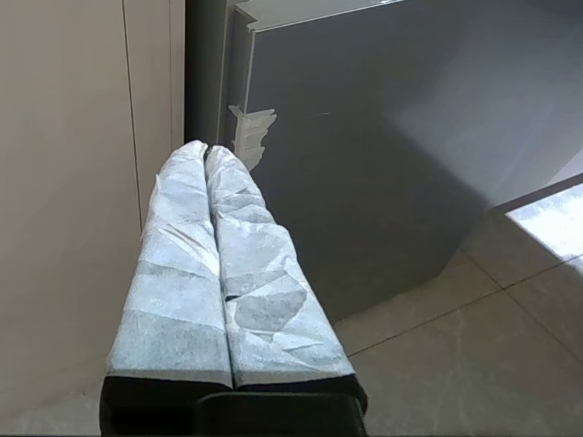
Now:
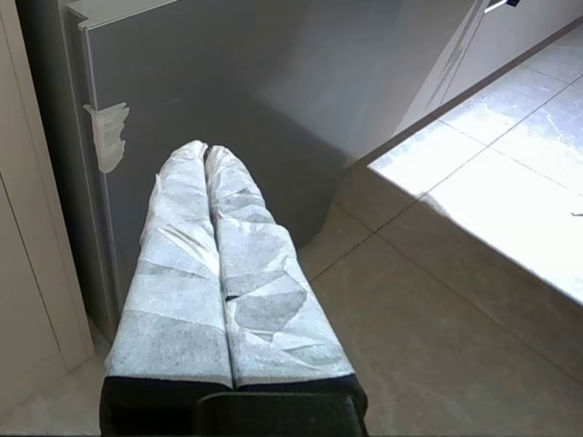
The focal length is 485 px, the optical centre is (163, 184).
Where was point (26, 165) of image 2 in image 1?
[160, 155]
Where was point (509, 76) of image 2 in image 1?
out of view
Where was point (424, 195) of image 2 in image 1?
[574, 259]
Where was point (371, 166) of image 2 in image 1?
[510, 215]
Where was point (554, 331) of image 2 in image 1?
out of view
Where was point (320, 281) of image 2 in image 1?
[428, 329]
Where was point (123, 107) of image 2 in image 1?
[271, 113]
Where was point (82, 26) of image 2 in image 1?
[250, 27]
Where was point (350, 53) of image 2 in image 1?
[522, 88]
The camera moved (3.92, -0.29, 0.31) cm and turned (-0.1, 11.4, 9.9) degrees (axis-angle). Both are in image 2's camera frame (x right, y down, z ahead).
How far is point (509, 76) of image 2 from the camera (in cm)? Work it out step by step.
Same point in image 1: out of view, so can't triangulate
Depth by eye ≈ 180.5 cm
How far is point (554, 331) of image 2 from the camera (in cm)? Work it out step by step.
Same point in image 1: out of view, so can't triangulate
Depth by eye ≈ 107.6 cm
